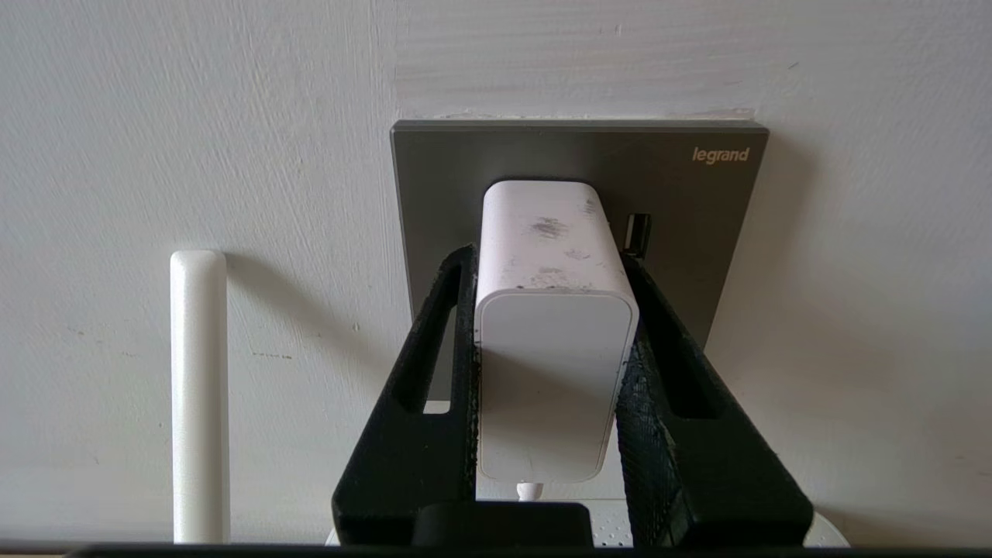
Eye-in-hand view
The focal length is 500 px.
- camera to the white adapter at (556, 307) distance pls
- Around 3.6 in
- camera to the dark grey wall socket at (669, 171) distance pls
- Around 4.7 in
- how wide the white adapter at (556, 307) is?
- Around 1.2 in
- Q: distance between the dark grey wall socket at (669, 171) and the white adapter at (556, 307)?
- Around 2.1 in
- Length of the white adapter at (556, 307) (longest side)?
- Around 2.8 in
